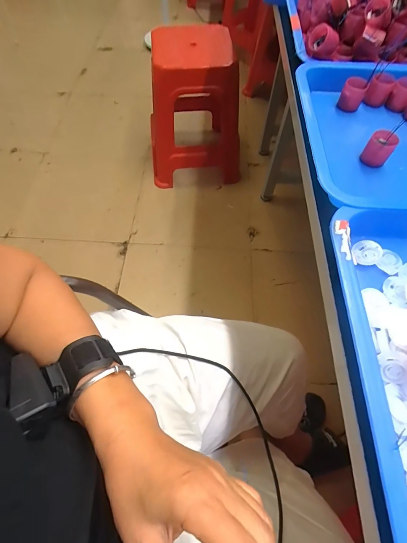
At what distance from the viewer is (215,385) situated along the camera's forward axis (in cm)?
44.2

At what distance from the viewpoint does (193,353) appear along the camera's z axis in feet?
1.485

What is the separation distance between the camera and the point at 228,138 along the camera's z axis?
128.9 cm

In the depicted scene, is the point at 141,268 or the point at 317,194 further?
the point at 141,268

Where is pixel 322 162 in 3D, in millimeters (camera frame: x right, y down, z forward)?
(129, -118, 309)

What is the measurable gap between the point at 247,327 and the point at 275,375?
9.1 cm

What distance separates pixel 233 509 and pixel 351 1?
2.072 ft

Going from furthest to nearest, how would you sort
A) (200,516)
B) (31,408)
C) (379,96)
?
(379,96) → (31,408) → (200,516)

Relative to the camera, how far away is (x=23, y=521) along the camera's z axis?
0.604ft

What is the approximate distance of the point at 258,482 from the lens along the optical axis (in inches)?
18.11

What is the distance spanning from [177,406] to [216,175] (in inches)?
48.11

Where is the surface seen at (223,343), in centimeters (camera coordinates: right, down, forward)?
(3.3, 12.1, 47.8)

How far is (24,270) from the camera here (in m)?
0.295

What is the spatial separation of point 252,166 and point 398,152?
1.287 meters

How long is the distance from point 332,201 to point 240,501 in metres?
0.282

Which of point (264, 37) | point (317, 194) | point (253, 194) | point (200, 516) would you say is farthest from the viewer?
point (264, 37)

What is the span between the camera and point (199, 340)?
0.473 meters

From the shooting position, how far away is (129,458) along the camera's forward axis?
0.203 meters

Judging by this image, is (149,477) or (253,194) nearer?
(149,477)

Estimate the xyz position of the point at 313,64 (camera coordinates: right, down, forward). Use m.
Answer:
(0.153, -0.288, 0.397)

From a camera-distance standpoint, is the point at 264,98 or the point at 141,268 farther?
the point at 264,98

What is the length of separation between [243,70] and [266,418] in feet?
8.993

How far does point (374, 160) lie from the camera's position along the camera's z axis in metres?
0.335
